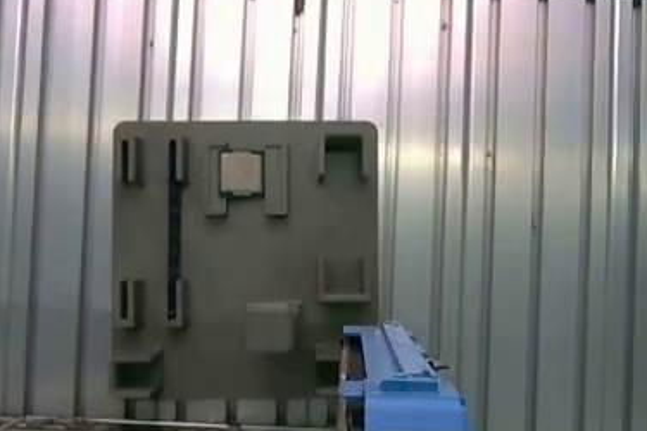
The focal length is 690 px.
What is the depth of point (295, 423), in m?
0.540
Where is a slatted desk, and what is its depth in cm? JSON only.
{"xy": [582, 245], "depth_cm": 55.5}
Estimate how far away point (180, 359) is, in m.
0.530
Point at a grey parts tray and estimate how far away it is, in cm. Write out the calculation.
Pixel: (307, 245)
Opposite edges: (244, 121), (244, 423)
Span in the image = 423 - 121 = 302 px
Actual span: about 23.7 cm
Depth = focal length * actual span / span in the image = 690 * 23.7 / 302 = 54.1 cm
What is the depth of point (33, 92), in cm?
54.2
